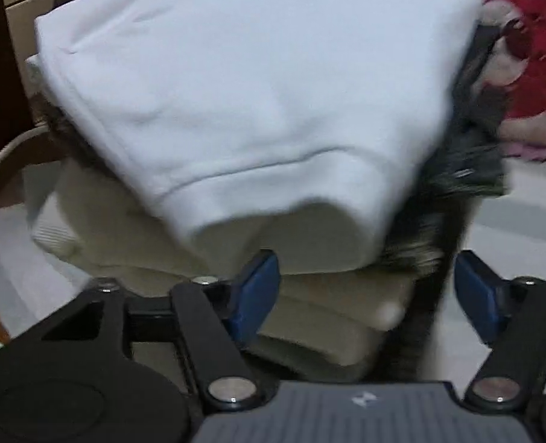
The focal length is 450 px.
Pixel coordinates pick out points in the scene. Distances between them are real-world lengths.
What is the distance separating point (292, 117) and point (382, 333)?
118 millimetres

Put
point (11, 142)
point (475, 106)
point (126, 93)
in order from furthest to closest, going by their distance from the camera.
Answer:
point (11, 142)
point (475, 106)
point (126, 93)

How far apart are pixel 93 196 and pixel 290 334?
0.512 feet

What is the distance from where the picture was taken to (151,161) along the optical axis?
190 mm

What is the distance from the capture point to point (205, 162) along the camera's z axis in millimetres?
180

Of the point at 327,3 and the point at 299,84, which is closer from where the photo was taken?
the point at 299,84

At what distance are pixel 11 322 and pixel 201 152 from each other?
0.32m

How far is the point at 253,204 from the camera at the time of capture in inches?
6.57

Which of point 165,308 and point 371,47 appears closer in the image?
point 165,308

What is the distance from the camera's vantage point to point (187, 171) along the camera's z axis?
182mm

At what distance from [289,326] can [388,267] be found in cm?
5.6

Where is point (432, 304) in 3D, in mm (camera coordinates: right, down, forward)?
(101, 56, 277)

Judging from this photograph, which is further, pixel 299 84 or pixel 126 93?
pixel 126 93

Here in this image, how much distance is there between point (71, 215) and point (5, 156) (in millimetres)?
174

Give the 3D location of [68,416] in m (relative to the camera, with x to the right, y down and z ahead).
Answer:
(-0.032, 0.030, 0.058)

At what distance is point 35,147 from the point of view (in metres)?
0.43

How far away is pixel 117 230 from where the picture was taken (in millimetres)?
268

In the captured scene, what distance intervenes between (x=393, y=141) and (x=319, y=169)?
29 mm

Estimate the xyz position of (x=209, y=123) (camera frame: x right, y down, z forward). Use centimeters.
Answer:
(-2.8, -4.0, 18.7)

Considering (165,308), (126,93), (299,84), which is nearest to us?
(165,308)

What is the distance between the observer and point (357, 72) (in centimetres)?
17.4

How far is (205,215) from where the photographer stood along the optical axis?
17.6 centimetres

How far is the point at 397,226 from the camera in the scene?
194 millimetres
